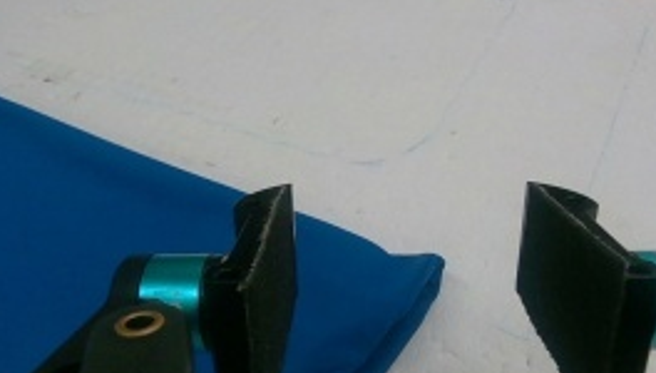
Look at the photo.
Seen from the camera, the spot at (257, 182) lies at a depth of twenty-four centimetres.
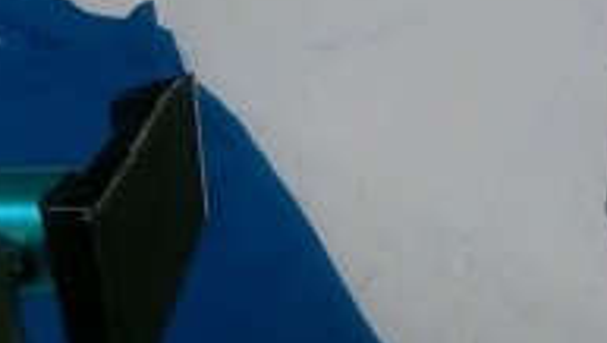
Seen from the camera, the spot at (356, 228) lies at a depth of twenty-one centimetres.
